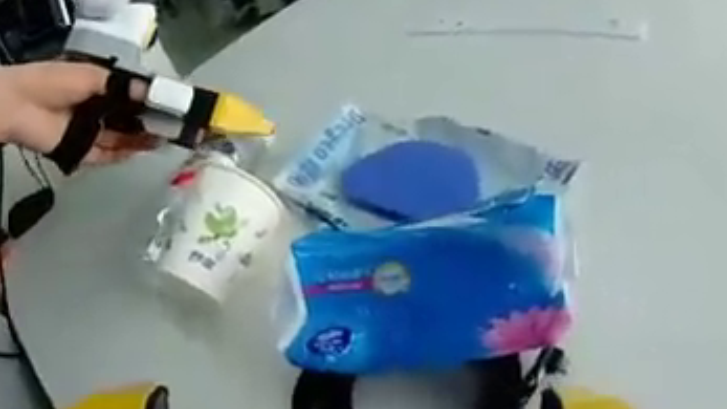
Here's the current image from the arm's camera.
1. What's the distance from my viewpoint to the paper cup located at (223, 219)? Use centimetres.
around 27.4 centimetres
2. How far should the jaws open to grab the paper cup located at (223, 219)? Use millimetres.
around 65 millimetres
